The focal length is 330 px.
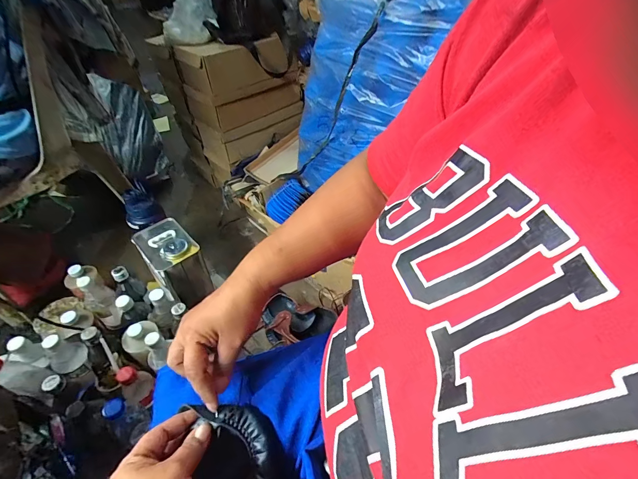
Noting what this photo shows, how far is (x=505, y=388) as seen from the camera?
129 millimetres

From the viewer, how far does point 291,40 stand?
1003 mm

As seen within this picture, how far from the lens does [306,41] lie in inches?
38.49

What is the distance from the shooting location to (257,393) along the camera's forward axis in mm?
347

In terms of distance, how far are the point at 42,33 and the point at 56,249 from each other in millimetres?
687

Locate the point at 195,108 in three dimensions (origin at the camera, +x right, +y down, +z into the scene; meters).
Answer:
(-0.373, -0.397, 0.987)

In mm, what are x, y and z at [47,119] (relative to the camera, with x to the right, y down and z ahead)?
(-563, -249, 676)

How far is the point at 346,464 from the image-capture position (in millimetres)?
220

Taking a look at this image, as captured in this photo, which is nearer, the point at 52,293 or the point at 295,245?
the point at 295,245

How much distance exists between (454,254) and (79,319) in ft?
2.712

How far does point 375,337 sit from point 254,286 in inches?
6.93

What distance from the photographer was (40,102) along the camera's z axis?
2.141 feet

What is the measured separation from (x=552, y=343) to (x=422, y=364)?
0.064m

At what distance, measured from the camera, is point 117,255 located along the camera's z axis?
1.137m

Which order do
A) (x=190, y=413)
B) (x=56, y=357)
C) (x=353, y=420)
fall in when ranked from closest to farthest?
(x=353, y=420)
(x=190, y=413)
(x=56, y=357)

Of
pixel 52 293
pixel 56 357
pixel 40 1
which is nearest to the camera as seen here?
pixel 40 1

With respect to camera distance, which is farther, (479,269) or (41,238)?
(41,238)

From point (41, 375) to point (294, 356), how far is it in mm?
595

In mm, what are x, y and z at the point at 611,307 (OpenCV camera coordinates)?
(100, 23, 112)

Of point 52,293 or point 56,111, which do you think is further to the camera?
point 52,293

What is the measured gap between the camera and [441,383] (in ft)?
0.518

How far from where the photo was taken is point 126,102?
3.986ft

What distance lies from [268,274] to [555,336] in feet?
0.871
